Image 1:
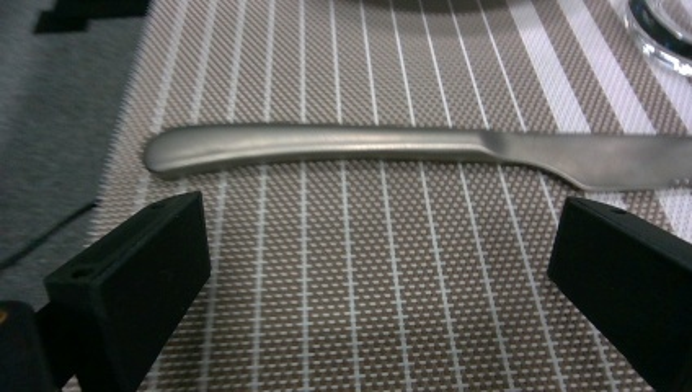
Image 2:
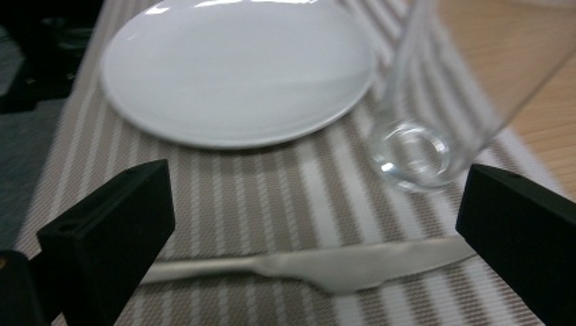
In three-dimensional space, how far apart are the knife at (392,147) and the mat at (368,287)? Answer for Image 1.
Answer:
4.6 centimetres
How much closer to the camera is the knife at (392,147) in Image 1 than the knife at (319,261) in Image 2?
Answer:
2.8 centimetres
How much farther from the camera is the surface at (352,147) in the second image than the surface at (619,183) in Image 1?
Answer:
8.1 centimetres
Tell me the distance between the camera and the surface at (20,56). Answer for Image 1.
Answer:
105.6 centimetres
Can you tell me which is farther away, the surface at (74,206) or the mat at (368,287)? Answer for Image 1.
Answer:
the surface at (74,206)
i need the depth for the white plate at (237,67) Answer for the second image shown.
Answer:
23.9 centimetres
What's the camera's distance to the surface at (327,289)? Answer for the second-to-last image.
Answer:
10.3 centimetres
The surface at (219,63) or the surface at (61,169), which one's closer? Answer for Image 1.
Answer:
the surface at (219,63)
